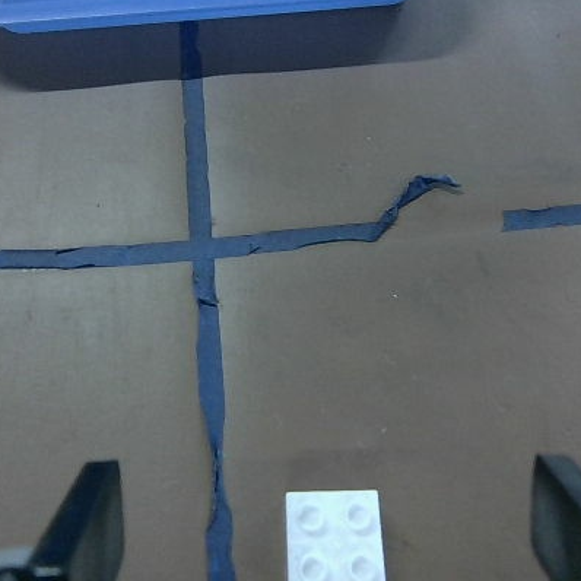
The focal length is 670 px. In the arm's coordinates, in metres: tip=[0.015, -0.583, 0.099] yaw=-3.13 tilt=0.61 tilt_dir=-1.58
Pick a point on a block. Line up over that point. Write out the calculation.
Block: pixel (336, 542)
Spot straight below the gripper: (309, 517)
Error right in the picture ≈ 0.009 m
Error up in the picture ≈ -0.008 m
Picture right, in the arm's axes = (cos(yaw), sin(yaw)) = (cos(-3.13), sin(-3.13)) = (-1.000, -0.012)
Picture up, in the arm's axes = (-sin(yaw), cos(yaw)) = (0.012, -1.000)
Move = error right × picture right + error up × picture up = 0.009 × (-1.000, -0.012) + (-0.008) × (0.012, -1.000) = (-0.009, 0.008) m
Target = tip + move = (0.015, -0.583) + (-0.009, 0.008) = (0.006, -0.575) m
Length of the move = √((-0.009)² + 0.008²) = 0.012 m
Lined up before moving (within 0.02 m)? 0.012 < 0.02, so yes
